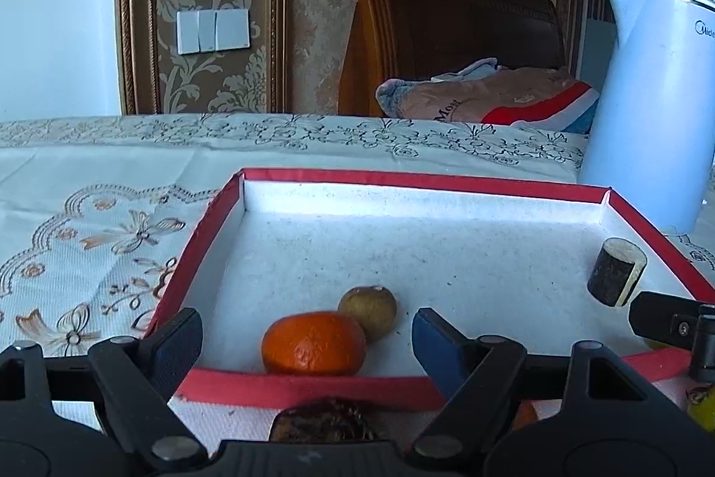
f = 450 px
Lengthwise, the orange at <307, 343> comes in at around 4 cm.
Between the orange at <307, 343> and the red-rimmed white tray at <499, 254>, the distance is 18 cm.
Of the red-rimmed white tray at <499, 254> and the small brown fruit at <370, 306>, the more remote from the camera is the red-rimmed white tray.
